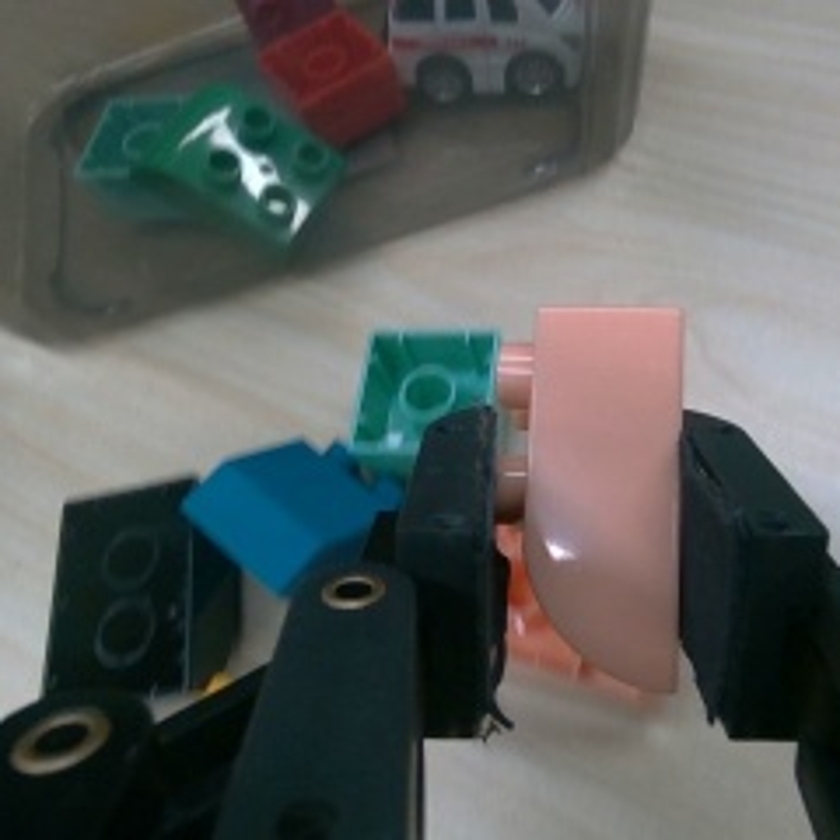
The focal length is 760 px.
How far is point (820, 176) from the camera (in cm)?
21.6
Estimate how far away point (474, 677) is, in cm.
7.8
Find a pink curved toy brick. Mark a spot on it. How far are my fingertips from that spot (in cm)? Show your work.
Where the fingertips would meet: at (573, 464), depth ≈ 11.2 cm
Pink curved toy brick: at (610, 488), depth ≈ 10.4 cm
Ahead = object depth - fingertip depth = 10.4 - 11.2 = -0.8 cm
Right of the fingertips ≈ 0.4 cm
Down from the fingertips ≈ 0.3 cm
Total distance = √(ahead² + right² + down²) = √((-0.8)² + 0.4² + 0.3²) = 0.9 cm
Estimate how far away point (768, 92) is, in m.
0.233
